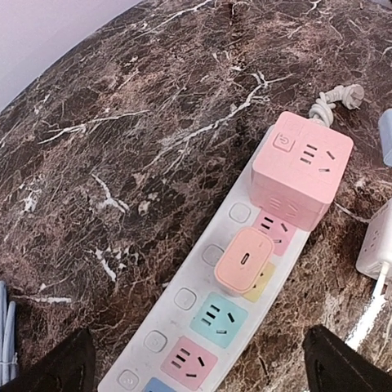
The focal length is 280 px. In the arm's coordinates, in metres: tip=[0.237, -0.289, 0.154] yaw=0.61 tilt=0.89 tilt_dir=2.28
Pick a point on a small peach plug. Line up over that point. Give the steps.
Small peach plug: at (243, 259)
Where the gripper would land: (222, 335)
Offset right in the image ≈ 0.017 m
Offset up in the image ≈ 0.048 m
Image right, in the arm's axes = (cos(yaw), sin(yaw)) = (cos(0.61), sin(0.61)) = (0.820, 0.573)
Image up, in the arm's axes = (-sin(yaw), cos(yaw)) = (-0.573, 0.820)
Move = offset right · image right + offset up · image up = 0.017 · (0.820, 0.573) + 0.048 · (-0.573, 0.820) = (-0.014, 0.049) m
Goal = tip + move = (0.237, -0.289) + (-0.014, 0.049) = (0.223, -0.240) m
Length of the move = √((-0.014)² + 0.049²) = 0.051 m
Already lined up (within 0.02 m)? 0.051 ≥ 0.02, so no
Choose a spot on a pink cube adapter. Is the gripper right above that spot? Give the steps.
Pink cube adapter: at (301, 168)
Where the gripper would land: (222, 335)
Offset right in the image ≈ 0.061 m
Offset up in the image ≈ 0.101 m
Image right, in the arm's axes = (cos(yaw), sin(yaw)) = (cos(0.61), sin(0.61)) = (0.820, 0.573)
Image up, in the arm's axes = (-sin(yaw), cos(yaw)) = (-0.573, 0.820)
Move = offset right · image right + offset up · image up = 0.061 · (0.820, 0.573) + 0.101 · (-0.573, 0.820) = (-0.008, 0.118) m
Goal = tip + move = (0.237, -0.289) + (-0.008, 0.118) = (0.229, -0.171) m
Length of the move = √((-0.008)² + 0.118²) = 0.118 m
Lined up (within 0.02 m)? 0.118 ≥ 0.02, so no
